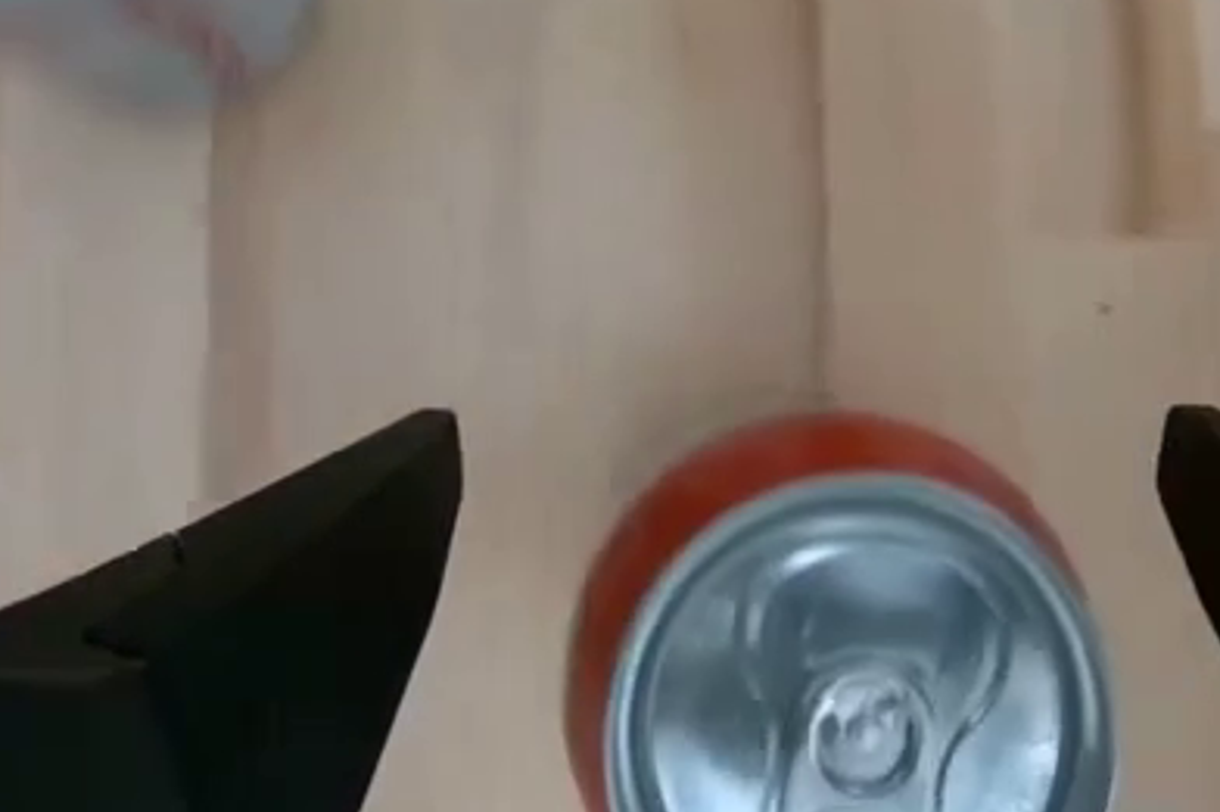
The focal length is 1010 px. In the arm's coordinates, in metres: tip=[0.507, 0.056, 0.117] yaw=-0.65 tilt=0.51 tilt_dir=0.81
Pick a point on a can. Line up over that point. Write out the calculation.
Can: pixel (841, 670)
Spot straight below the gripper: (826, 443)
Gap right in the picture: about 0.001 m
Gap up in the picture: about -0.022 m
Picture right, in the arm's axes = (cos(yaw), sin(yaw)) = (cos(-0.65), sin(-0.65)) = (0.796, -0.605)
Picture up, in the arm's axes = (-sin(yaw), cos(yaw)) = (0.605, 0.796)
Move = gap right * picture right + gap up * picture up = 0.001 * (0.796, -0.605) + (-0.022) * (0.605, 0.796) = (-0.013, -0.018) m
Goal = tip + move = (0.507, 0.056) + (-0.013, -0.018) = (0.494, 0.038) m
Distance to move = sqrt((-0.013)^2 + (-0.018)^2) = 0.022 m
Lined up before moving (within 0.02 m)? 0.022 >= 0.02, so no
